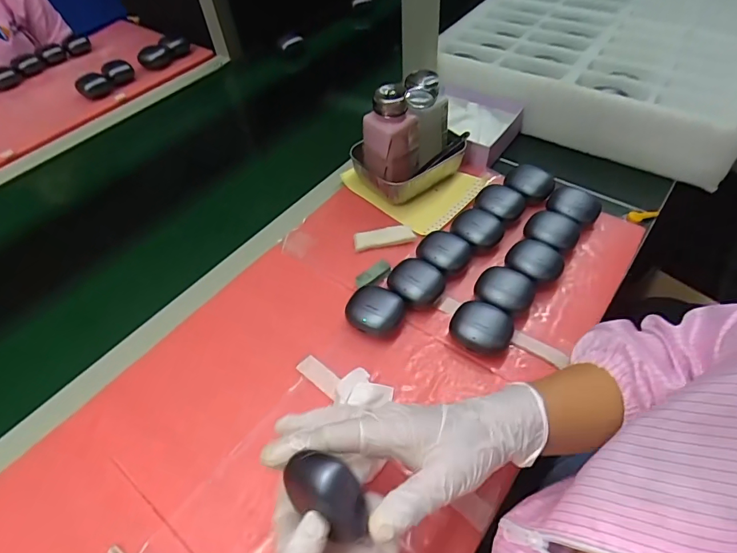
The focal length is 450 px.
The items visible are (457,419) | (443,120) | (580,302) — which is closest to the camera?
(457,419)

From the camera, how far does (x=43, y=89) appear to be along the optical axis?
0.844 meters

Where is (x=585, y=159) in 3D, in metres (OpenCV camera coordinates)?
(0.292, -0.157, 0.603)

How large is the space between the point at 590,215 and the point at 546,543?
37.7 cm

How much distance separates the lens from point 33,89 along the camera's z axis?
844 millimetres

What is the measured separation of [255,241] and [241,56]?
0.578 meters

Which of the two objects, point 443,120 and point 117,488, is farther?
point 443,120

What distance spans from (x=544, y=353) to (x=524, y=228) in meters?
0.155

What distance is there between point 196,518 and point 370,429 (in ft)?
0.606

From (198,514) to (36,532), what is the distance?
0.125 m

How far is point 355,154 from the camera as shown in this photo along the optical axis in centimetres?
55.8

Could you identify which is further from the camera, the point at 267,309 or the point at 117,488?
the point at 267,309

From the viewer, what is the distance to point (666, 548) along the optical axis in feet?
0.725

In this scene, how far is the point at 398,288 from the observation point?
1.490 feet

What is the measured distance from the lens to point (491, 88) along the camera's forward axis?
62.1cm

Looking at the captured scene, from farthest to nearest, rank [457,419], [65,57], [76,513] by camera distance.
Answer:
[65,57]
[76,513]
[457,419]

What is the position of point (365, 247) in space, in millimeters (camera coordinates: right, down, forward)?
(-4, -34, 524)

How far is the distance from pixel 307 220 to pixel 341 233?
0.172ft

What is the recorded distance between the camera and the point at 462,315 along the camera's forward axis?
434 mm

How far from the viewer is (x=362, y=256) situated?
0.525 metres

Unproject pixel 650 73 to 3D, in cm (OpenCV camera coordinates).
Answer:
(37.1, -26.7, 58.9)

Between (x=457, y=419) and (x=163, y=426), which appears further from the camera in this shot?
(x=163, y=426)

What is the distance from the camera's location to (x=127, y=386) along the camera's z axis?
1.395 feet
